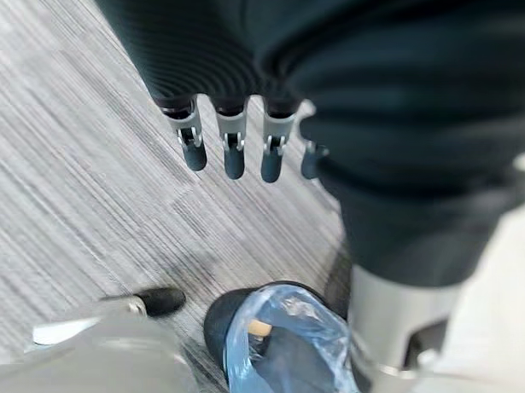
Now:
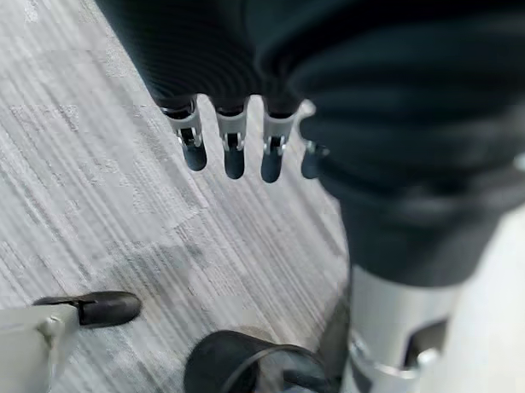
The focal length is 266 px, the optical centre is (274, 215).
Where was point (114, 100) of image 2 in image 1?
[95, 93]
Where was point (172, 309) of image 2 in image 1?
[181, 276]
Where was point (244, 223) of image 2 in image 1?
[236, 192]
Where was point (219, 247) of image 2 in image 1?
[216, 217]
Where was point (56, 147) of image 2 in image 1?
[51, 145]
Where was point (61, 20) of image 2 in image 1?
[33, 26]
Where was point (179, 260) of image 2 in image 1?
[180, 233]
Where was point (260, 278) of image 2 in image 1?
[259, 240]
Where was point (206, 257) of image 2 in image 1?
[204, 227]
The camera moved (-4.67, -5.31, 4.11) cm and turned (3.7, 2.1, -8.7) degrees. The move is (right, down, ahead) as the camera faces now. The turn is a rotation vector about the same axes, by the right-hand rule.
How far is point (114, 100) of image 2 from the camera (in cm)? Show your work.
In image 1: (95, 93)
Lens distortion: small
Without the rotation = (95, 93) rotated by (-3.7, -2.1, 8.7) degrees = (106, 85)
Disparity in y = 85 − 100 = -15 px
Pixels from centre = 85 − 215 = -130 px
Depth = (focal length × move down − pixels from centre × move ahead) / disparity = (266 × (-5.31) − (-130) × 4.11) / (-15) = (-1412.46 − (-534.3)) / (-15) = -878.16 / (-15) = 58.5 cm
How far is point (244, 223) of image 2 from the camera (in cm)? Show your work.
In image 1: (236, 192)
Lens distortion: small
Without the rotation = (236, 192) rotated by (-3.7, -2.1, 8.7) degrees = (229, 203)
Disparity in y = 203 − 223 = -20 px
Pixels from centre = 203 − 215 = -12 px
Depth = (focal length × move down − pixels from centre × move ahead) / disparity = (266 × (-5.31) − (-12) × 4.11) / (-20) = (-1412.46 − (-49.32)) / (-20) = -1363.14 / (-20) = 68.2 cm
